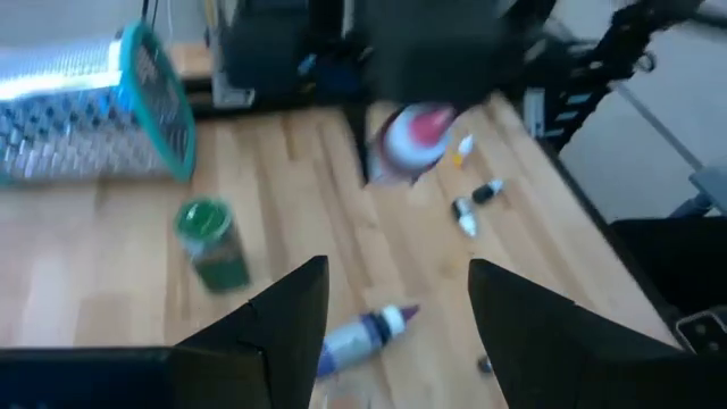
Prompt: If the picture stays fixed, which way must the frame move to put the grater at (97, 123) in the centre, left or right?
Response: left

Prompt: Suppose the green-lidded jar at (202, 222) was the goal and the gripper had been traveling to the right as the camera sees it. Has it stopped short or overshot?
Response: overshot

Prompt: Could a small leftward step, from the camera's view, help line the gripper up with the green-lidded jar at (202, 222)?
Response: yes

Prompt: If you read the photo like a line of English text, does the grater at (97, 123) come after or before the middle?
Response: before

